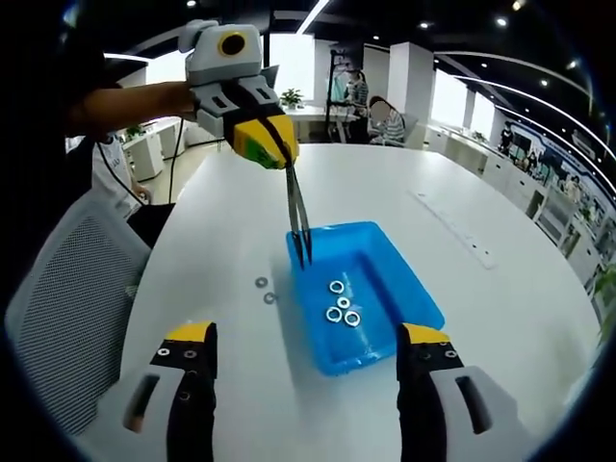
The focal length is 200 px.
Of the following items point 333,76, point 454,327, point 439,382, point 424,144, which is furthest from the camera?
point 424,144

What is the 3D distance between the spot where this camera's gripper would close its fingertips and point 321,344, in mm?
32

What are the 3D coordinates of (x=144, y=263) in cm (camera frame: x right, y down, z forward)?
(-28.3, 4.8, 26.5)

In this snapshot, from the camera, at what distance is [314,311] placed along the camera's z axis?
21.8cm

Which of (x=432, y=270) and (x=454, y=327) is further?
(x=432, y=270)

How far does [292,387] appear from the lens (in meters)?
0.150

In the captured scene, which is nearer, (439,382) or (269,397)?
(439,382)

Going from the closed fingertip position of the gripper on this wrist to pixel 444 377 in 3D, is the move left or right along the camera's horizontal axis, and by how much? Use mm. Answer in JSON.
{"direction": "right", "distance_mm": 66}

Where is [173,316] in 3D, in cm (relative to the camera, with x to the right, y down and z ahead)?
(-16.5, 9.9, 19.5)

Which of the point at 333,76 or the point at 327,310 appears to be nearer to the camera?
the point at 327,310

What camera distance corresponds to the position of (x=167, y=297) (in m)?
0.214

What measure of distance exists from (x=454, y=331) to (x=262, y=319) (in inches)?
9.31

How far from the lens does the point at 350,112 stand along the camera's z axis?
1.979 metres

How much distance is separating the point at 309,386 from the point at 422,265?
0.234 m

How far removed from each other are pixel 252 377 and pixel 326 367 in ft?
0.270

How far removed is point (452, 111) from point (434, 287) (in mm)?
5608

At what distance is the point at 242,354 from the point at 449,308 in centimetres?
26.1

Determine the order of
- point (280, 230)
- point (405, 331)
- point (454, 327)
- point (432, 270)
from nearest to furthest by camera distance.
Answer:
point (405, 331) < point (454, 327) < point (432, 270) < point (280, 230)

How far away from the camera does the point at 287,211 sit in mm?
379

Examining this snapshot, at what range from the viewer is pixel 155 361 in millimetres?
77

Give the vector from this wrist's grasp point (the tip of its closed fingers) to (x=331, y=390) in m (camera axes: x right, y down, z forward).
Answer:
(0.017, 0.082, 0.023)

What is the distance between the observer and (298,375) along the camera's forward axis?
6.31 inches

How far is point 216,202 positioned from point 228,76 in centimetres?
29.7

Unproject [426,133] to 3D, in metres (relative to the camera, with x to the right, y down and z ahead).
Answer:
(2.440, -2.117, 3.309)

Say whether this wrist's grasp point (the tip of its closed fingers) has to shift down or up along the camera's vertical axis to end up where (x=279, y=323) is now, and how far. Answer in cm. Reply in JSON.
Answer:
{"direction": "down", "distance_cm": 3.4}

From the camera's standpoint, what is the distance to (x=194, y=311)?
20.6 centimetres

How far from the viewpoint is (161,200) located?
1.906m
